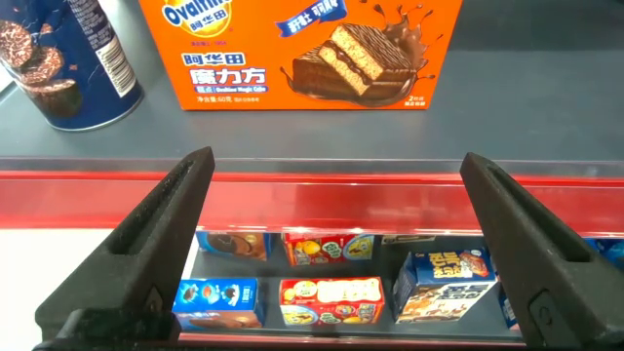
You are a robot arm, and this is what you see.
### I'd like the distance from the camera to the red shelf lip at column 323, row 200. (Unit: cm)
approximately 19.3 cm

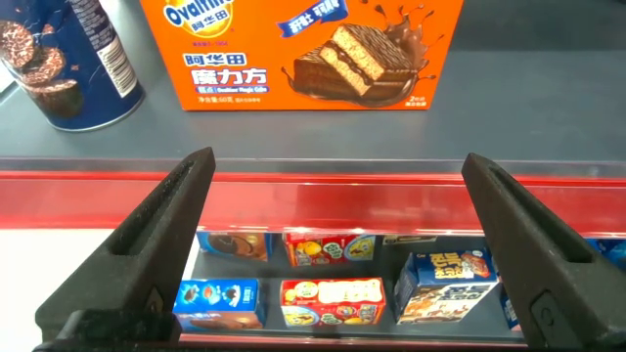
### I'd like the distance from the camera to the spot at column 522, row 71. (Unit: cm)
approximately 25.5 cm

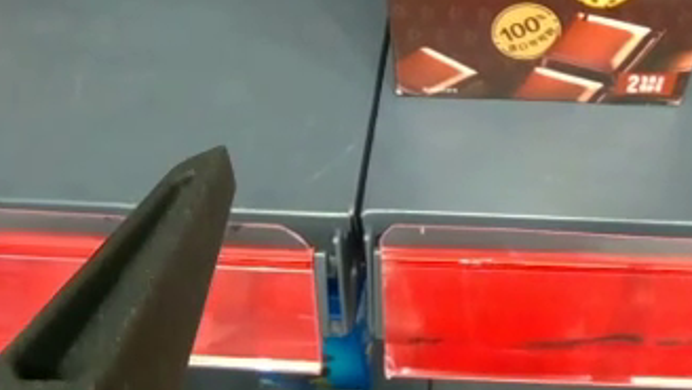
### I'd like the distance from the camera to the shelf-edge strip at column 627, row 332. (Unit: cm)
approximately 18.9 cm

